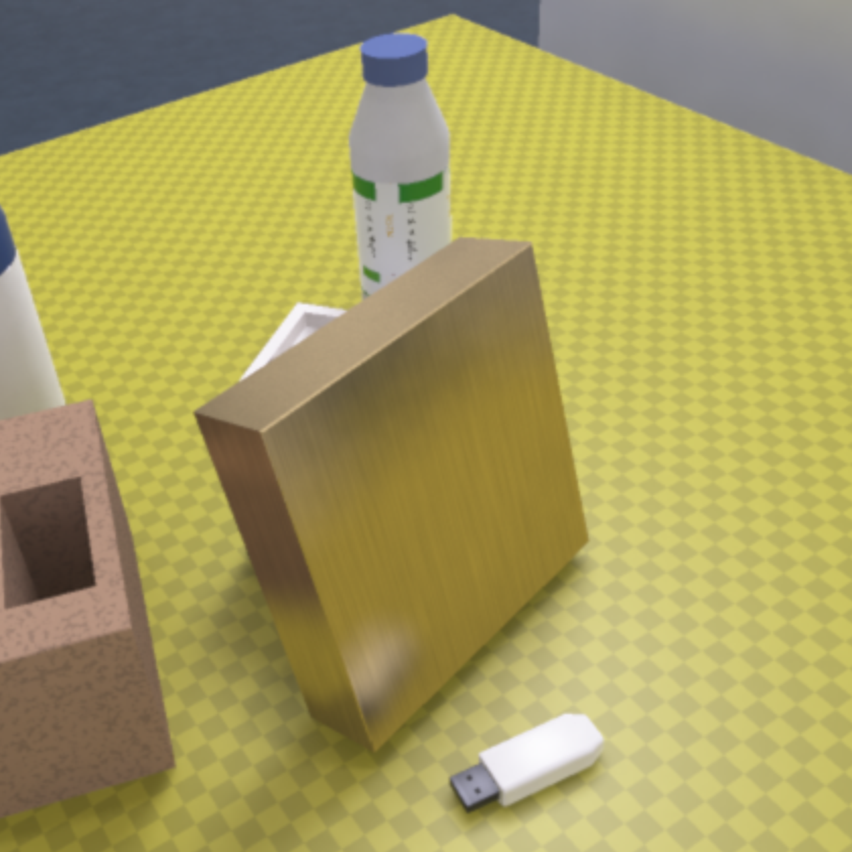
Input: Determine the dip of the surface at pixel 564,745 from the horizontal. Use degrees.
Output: 1 degree
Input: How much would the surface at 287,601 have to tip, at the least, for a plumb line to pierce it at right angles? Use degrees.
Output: 90 degrees
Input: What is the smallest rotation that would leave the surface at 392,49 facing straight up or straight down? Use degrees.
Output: 2 degrees
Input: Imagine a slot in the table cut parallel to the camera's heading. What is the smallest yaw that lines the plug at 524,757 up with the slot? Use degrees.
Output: 64 degrees
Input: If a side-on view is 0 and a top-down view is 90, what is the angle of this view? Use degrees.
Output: 39 degrees
